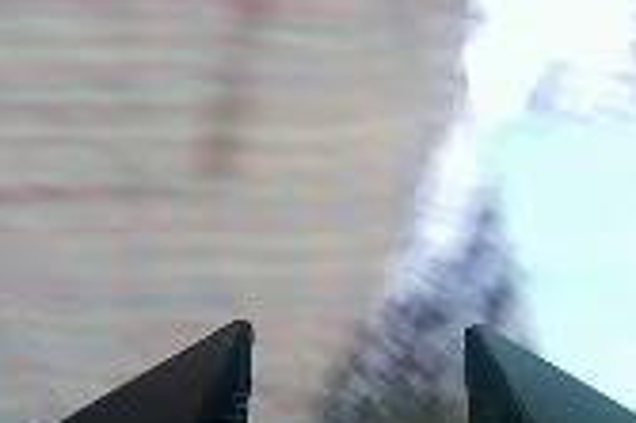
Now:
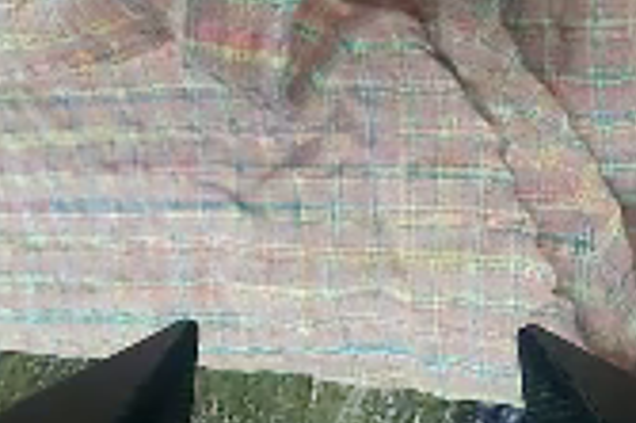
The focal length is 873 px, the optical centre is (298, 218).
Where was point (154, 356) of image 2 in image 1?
on the gripper
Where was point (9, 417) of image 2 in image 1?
on the gripper
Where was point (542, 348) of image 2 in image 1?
on the gripper
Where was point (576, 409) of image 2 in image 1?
on the gripper
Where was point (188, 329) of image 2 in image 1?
on the gripper
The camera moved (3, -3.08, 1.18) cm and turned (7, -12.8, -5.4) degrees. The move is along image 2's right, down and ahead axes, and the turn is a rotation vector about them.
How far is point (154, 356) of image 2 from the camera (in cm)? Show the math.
In image 1: it moves with the camera, so can't triangulate
Estimated depth ≈ 14.6 cm
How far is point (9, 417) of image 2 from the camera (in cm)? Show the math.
In image 1: it moves with the camera, so can't triangulate
Estimated depth ≈ 12.0 cm
